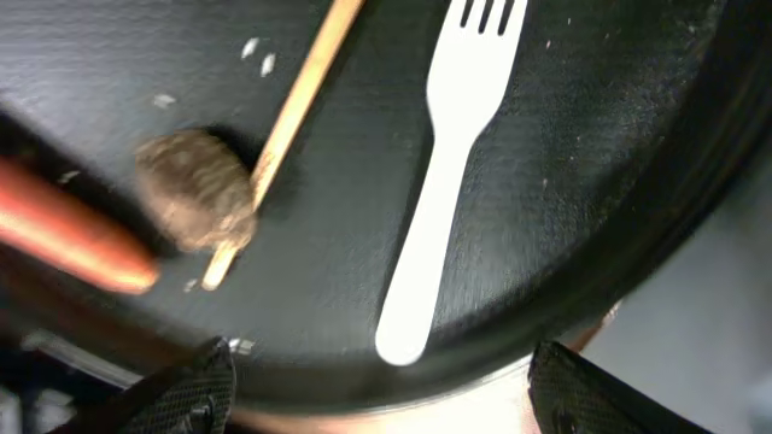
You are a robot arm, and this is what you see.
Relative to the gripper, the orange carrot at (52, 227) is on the left.
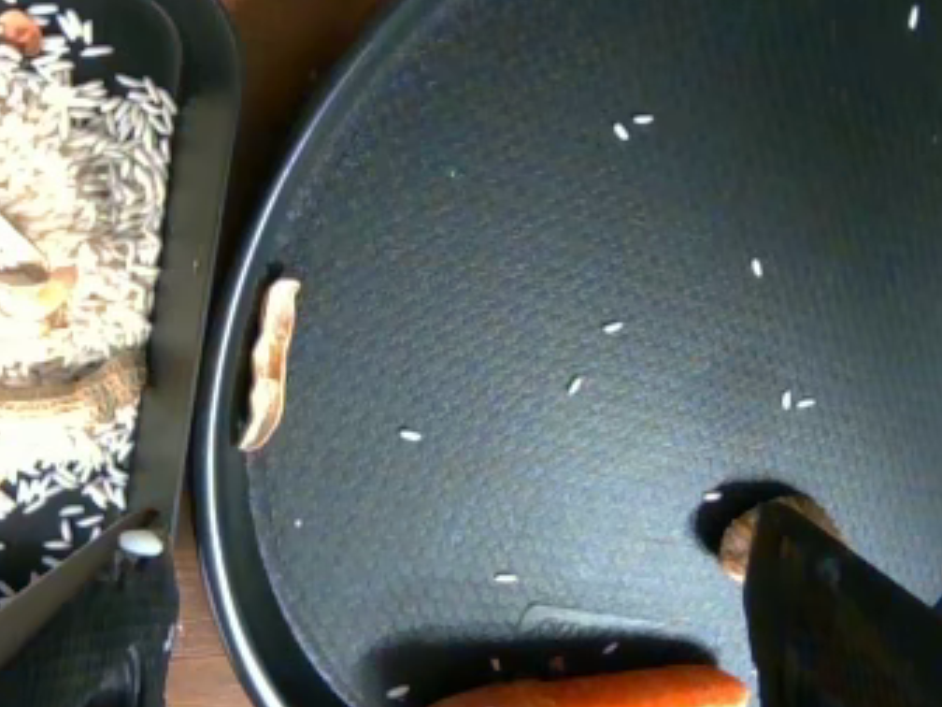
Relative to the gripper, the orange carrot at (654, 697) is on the right.
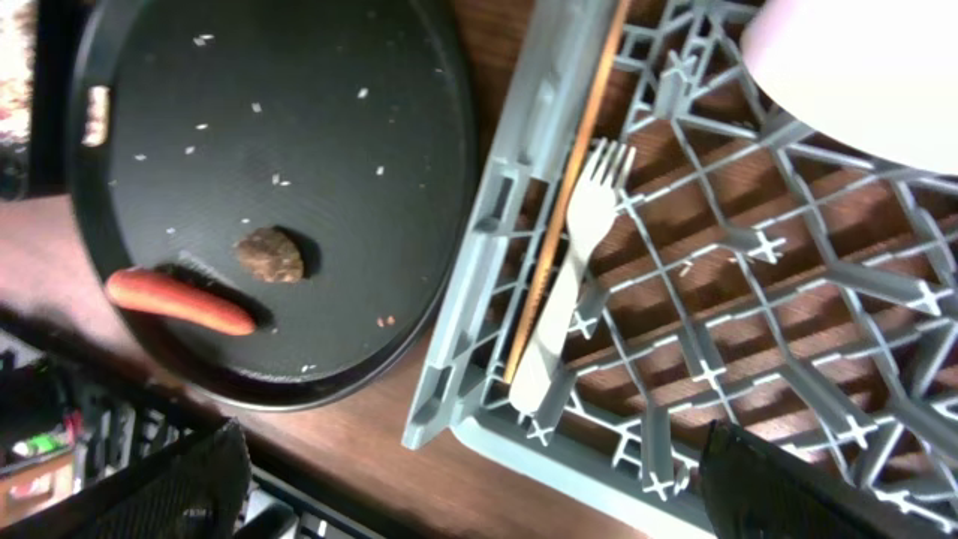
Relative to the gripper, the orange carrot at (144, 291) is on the left.
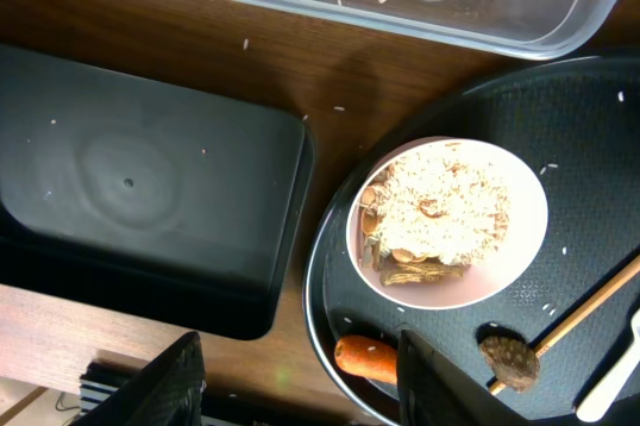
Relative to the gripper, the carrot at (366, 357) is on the right.
